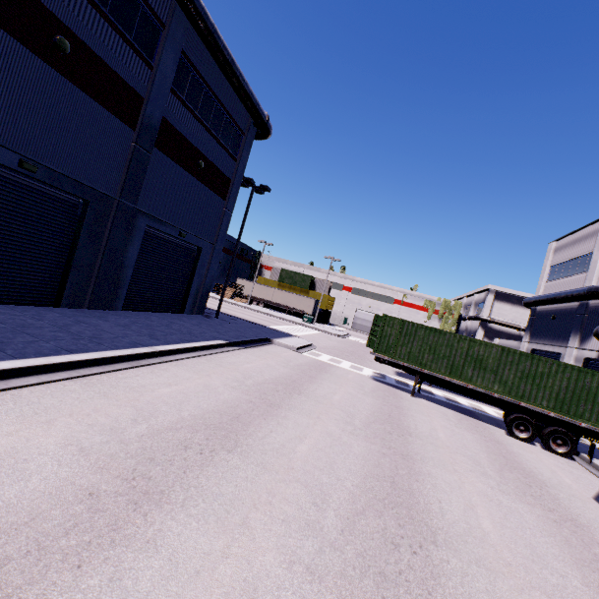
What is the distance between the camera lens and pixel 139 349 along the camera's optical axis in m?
9.82

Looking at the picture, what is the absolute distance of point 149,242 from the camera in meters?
16.5

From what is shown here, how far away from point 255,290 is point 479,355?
4552cm

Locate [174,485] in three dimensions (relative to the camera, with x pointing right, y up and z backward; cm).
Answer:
(-184, -274, -468)

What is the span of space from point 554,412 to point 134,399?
15514 mm

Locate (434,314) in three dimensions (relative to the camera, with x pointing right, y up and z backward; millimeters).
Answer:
(27027, -2965, -62977)

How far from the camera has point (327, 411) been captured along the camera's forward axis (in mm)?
9888

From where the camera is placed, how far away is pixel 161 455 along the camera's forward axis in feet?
17.4

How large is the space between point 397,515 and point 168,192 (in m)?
16.6

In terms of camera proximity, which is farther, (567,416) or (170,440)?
(567,416)

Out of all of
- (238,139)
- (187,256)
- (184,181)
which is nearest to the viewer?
(184,181)

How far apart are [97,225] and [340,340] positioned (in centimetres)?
2661

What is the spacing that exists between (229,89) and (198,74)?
2.94 meters

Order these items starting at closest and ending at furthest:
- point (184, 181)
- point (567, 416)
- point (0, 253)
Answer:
point (0, 253)
point (567, 416)
point (184, 181)

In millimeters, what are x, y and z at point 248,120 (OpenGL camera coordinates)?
(-3467, 12120, -21246)

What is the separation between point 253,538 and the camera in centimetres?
410

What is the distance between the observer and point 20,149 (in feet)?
32.8

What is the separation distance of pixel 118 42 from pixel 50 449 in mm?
14341

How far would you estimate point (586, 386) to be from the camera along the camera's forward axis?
12.5 metres

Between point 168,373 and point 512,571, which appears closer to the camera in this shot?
point 512,571

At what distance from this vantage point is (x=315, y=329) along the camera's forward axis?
40173 millimetres

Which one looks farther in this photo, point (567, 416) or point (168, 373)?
point (567, 416)

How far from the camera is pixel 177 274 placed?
19218 millimetres
